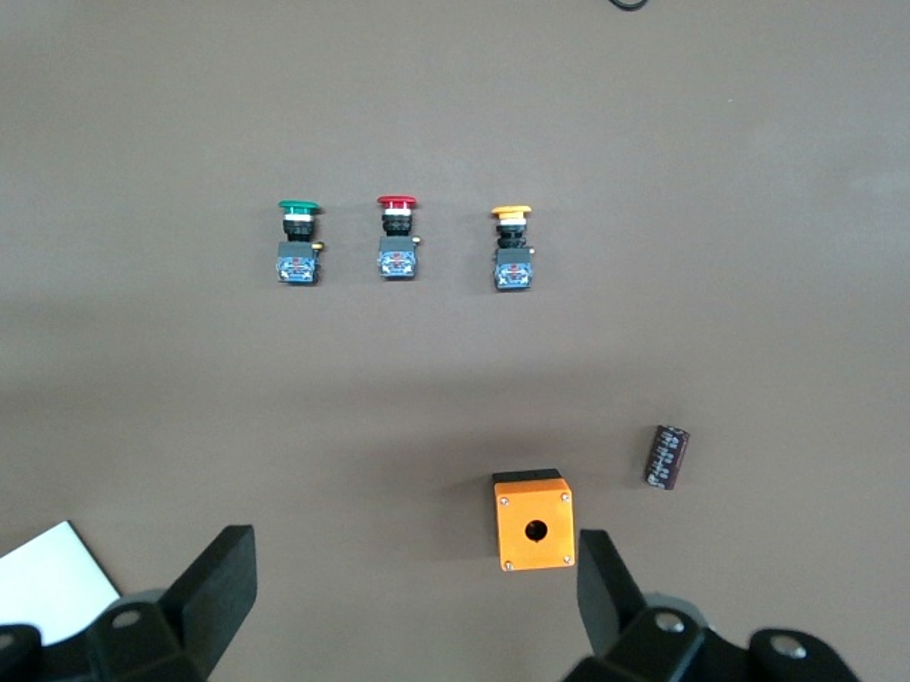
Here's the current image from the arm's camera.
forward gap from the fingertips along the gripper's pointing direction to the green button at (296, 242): 38.5 cm
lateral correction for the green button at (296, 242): left
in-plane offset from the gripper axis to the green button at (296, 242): left 14.2 cm; up 11.4 cm
